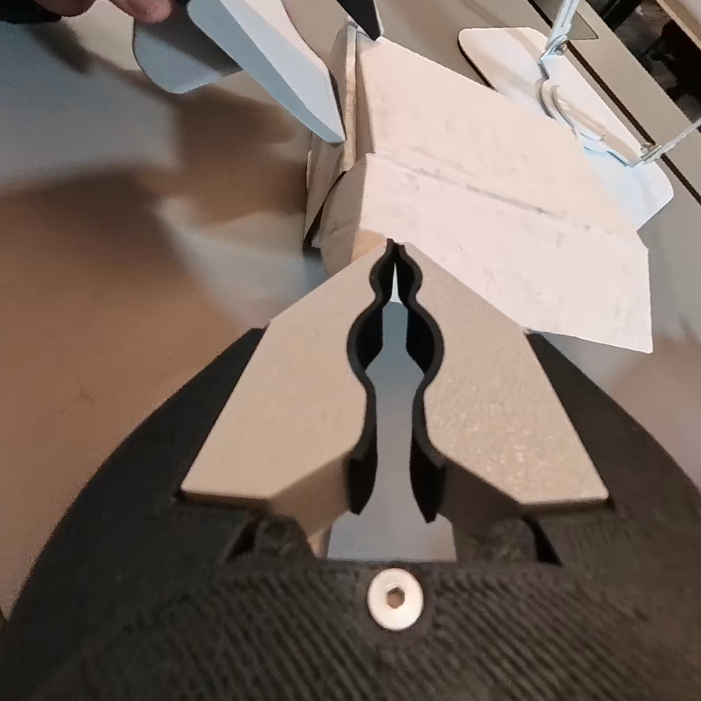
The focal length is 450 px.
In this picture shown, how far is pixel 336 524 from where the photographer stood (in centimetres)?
17.4

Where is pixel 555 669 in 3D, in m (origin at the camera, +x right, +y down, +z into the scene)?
(0.021, 0.031, 0.048)

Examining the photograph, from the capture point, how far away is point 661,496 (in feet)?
0.21

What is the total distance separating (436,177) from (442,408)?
4.51 inches

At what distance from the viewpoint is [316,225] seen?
7.83 inches

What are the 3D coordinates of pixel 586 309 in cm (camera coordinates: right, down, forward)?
(10.1, -1.8, 18.1)

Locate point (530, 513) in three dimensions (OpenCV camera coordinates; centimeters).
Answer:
(2.6, 2.2, 6.4)

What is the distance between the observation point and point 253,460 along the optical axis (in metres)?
0.07

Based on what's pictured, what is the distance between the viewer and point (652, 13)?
9.272 feet

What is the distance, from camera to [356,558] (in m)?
0.17

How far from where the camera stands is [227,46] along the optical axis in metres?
0.13

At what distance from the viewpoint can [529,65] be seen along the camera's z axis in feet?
1.23

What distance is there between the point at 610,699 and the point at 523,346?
2.19 inches

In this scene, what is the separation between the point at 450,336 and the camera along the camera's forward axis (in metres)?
0.09
